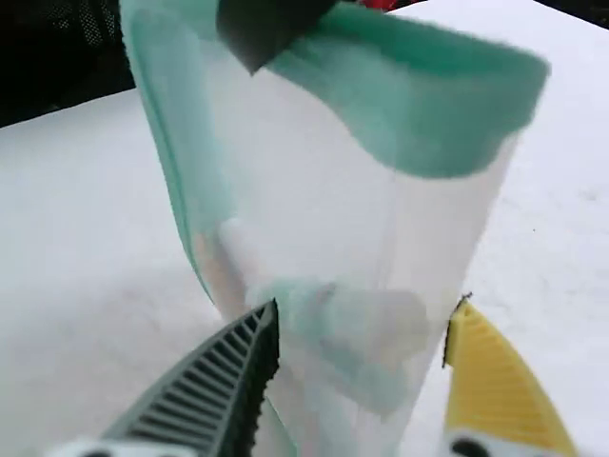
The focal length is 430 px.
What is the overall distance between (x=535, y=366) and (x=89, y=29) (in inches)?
23.42

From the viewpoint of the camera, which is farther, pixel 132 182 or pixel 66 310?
pixel 132 182

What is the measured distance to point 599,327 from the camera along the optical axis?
0.919ft

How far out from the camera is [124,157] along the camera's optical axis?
1.362 ft

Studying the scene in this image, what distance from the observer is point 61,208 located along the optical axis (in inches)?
14.57

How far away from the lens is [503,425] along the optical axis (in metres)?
0.084

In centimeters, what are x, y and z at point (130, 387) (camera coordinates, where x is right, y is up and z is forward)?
(-10.4, -9.6, 25.9)

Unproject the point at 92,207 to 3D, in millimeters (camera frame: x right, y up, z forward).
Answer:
(-181, 18, 370)

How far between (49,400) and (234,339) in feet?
0.695

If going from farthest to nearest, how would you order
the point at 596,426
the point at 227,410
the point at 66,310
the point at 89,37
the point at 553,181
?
the point at 89,37 → the point at 553,181 → the point at 66,310 → the point at 596,426 → the point at 227,410

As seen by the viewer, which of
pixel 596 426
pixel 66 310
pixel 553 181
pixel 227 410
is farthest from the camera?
pixel 553 181

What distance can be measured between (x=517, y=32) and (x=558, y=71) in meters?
0.105

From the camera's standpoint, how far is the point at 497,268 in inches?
12.32

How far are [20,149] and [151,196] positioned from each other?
16.3 centimetres

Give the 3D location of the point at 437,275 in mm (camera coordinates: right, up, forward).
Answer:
(90, -32, 291)

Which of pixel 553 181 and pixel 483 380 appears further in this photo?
pixel 553 181

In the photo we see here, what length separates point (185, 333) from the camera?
28.3cm

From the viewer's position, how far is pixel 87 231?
0.350 m

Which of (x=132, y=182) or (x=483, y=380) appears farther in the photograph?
(x=132, y=182)

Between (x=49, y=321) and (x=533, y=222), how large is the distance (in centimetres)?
36.5

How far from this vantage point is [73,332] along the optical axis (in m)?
0.287

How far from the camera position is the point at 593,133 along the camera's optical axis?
0.421 metres

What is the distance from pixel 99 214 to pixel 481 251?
30.9 centimetres
